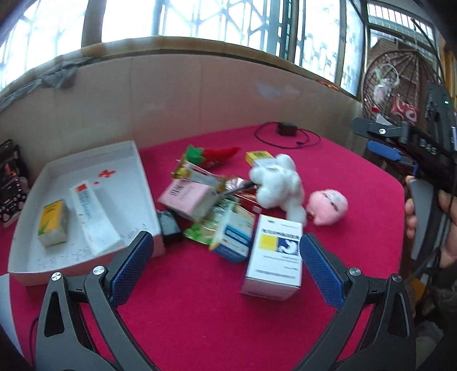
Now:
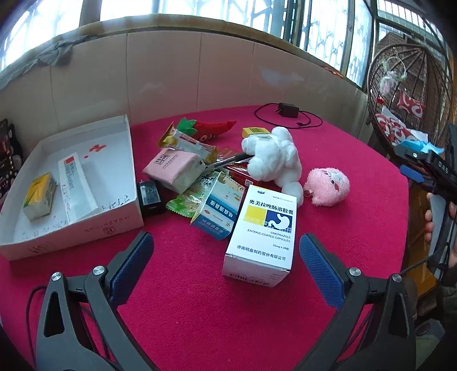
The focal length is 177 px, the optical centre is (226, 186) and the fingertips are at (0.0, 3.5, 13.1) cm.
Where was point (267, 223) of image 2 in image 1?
[278, 248]
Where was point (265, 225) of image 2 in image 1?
[276, 251]
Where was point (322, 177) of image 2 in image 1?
[323, 200]
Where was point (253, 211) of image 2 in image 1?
[266, 239]
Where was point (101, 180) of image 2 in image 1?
[117, 208]
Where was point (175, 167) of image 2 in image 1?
[192, 198]
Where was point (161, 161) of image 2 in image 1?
[177, 192]
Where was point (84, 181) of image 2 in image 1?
[102, 211]
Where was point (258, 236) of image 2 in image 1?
[271, 260]
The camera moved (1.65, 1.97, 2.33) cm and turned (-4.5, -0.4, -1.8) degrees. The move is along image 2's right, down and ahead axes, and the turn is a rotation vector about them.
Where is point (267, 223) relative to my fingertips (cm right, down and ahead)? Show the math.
Match in image 1: (278, 248)
Lens distortion: too large to triangulate
Estimated depth: about 14.2 cm
Right of the camera = (x - centre x) * depth / focal length = (267 - 226) * 14.2 / 177 = 3.3 cm
Down from the camera = (y - centre y) * depth / focal length = (223 - 186) * 14.2 / 177 = 3.0 cm
From the fingertips = (right, down, depth) - fingertips = (3.3, 3.0, 14.2) - (0.0, 3.5, 13.1) = (3.3, -0.5, 1.1) cm
Would the fingertips close on that exact spot? maybe
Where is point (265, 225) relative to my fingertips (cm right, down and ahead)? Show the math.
Match in image 1: (276, 251)
Lens distortion: too large to triangulate
Estimated depth: about 13.9 cm
Right of the camera: about 3.2 cm
Down from the camera: about 3.2 cm
From the fingertips = (right, down, depth) - fingertips = (3.2, 3.2, 13.9) - (0.0, 3.5, 13.1) = (3.2, -0.3, 0.8) cm
Would the fingertips close on that exact spot? maybe
